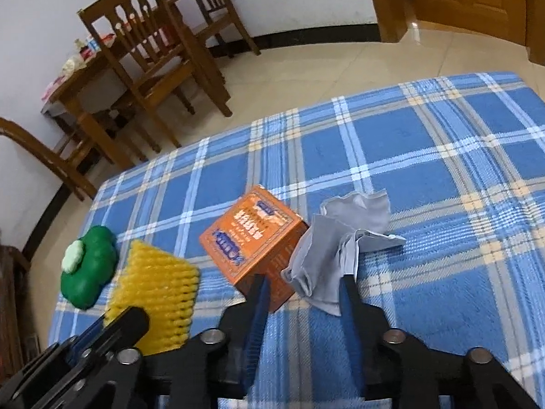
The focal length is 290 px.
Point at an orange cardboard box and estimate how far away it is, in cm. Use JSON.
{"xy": [255, 237], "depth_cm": 13.9}
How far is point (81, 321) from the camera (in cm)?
20.7
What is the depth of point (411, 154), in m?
0.196
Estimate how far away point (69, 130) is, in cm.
162.5
